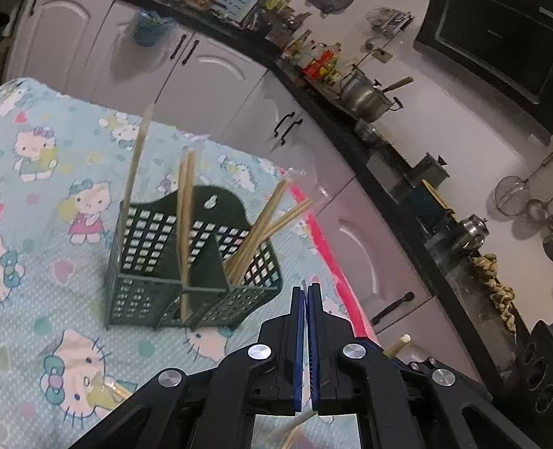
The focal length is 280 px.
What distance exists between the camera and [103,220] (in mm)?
342

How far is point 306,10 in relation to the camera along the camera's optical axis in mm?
1475

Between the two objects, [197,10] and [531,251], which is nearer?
[531,251]

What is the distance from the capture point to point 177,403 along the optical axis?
0.058 m

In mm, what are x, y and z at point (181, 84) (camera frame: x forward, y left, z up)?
(1170, 458, 652)

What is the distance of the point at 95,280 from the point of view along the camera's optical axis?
0.282 metres

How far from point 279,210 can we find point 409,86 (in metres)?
1.174

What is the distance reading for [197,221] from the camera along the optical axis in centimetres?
29.1

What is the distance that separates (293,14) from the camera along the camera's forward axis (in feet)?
4.761

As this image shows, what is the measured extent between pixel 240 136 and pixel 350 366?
1361mm

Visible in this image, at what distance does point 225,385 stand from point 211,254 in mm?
248

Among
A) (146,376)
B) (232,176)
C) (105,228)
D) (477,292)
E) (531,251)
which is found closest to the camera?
(146,376)

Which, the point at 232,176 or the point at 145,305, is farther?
the point at 232,176

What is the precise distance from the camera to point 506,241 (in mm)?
828

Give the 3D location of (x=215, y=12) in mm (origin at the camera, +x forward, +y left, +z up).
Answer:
(1258, 372, 1194)

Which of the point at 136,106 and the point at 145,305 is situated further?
the point at 136,106

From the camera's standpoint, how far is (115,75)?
1007 mm

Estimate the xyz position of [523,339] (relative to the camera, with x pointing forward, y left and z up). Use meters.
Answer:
(0.655, -0.861, -0.408)

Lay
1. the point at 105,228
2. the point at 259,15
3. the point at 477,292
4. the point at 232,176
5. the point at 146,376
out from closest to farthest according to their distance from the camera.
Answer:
the point at 146,376
the point at 105,228
the point at 232,176
the point at 477,292
the point at 259,15

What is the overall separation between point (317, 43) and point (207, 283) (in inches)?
71.21

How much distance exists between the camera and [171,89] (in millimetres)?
1173

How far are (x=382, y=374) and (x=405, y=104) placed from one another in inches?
59.99

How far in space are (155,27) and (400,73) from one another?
4.143 ft
